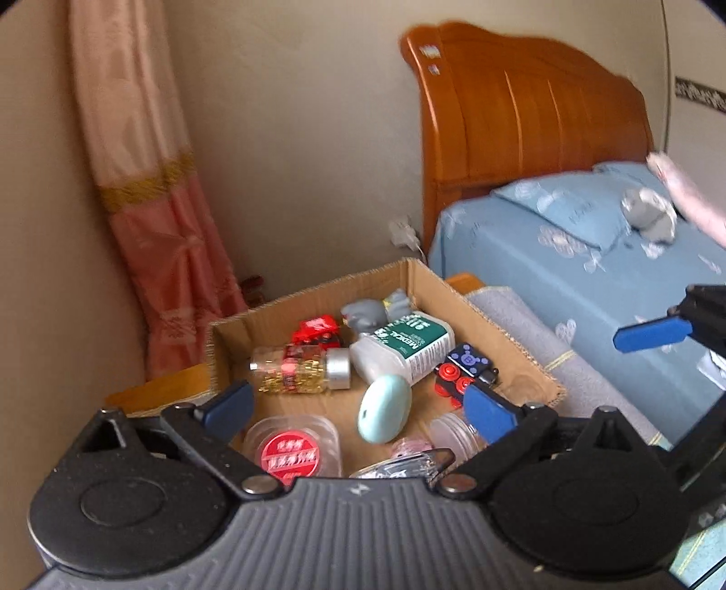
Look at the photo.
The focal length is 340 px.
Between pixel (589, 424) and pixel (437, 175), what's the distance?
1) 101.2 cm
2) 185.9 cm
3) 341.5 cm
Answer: 1
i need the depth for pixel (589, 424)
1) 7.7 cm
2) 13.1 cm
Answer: 1
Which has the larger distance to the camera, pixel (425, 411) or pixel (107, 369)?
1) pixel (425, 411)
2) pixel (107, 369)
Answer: 2
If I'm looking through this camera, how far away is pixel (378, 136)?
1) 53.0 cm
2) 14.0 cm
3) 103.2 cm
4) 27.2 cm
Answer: 3
